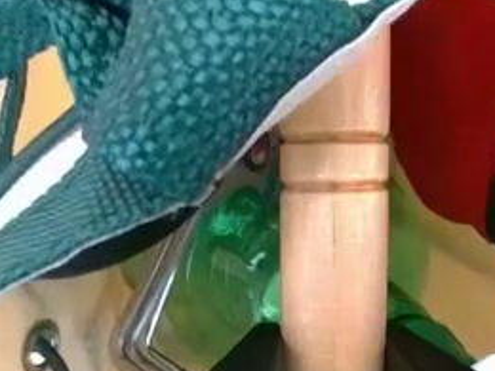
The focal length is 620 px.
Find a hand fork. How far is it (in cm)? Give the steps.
Location: (334, 265)
Endpoints: (282, 310), (387, 310)
Size in the image = 387 - 282 = 105 px
Actual size: about 1.7 cm
Depth = focal length * actual size / size in the image = 620 * 1.7 / 105 = 10.0 cm
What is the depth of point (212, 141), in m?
0.075
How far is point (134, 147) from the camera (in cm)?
7.4
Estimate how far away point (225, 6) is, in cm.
7.2
